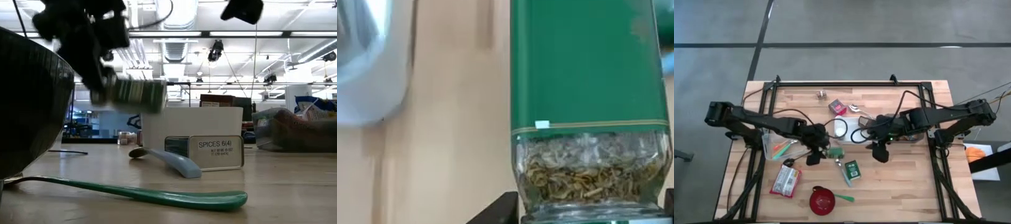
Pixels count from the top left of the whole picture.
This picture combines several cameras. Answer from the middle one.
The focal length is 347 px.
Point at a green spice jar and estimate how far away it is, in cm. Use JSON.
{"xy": [589, 77], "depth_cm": 9.0}
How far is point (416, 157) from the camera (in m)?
0.18
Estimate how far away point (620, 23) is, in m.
0.09
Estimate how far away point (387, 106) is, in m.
0.17
